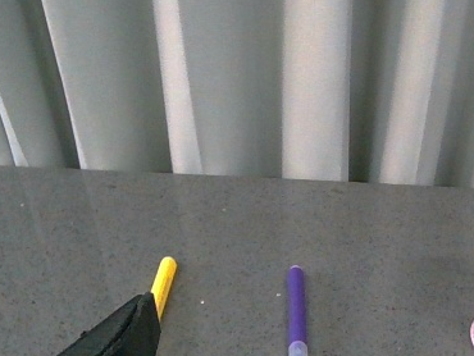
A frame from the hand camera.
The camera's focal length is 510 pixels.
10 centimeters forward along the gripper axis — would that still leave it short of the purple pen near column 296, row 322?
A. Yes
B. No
A. Yes

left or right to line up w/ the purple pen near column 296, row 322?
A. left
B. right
A. left

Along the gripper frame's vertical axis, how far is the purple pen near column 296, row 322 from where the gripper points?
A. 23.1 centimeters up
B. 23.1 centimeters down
B. 23.1 centimeters down

